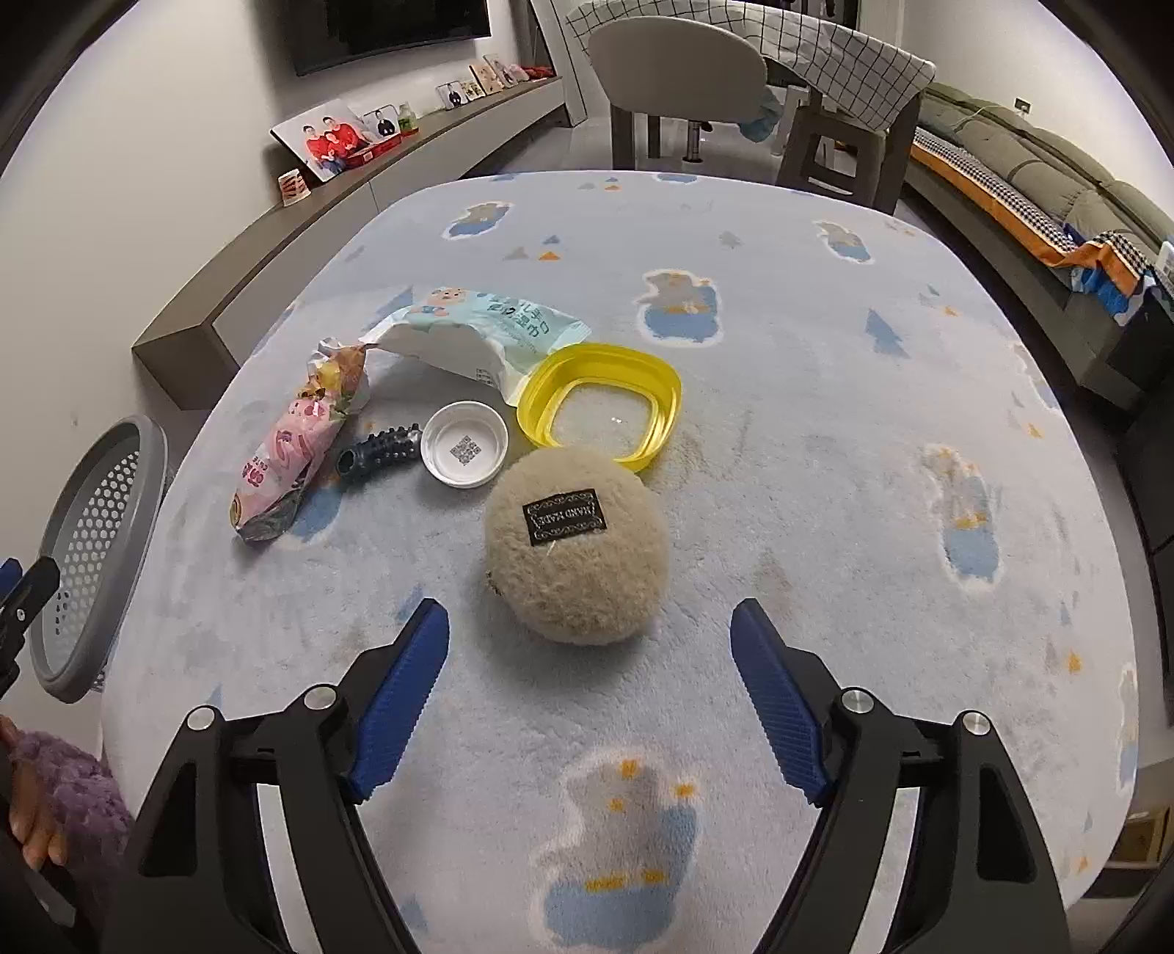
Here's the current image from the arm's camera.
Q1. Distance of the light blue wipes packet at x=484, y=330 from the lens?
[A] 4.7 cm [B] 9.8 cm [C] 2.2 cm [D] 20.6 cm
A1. D

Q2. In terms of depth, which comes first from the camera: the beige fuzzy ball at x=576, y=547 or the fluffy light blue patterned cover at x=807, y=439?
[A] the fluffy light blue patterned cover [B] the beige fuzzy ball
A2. B

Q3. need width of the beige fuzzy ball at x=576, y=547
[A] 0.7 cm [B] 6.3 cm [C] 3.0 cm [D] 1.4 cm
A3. B

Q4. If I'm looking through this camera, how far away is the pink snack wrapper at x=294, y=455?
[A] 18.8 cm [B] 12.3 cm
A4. A

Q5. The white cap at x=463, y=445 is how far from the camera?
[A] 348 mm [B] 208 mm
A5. B

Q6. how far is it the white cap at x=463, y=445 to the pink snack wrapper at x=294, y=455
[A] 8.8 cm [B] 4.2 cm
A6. A

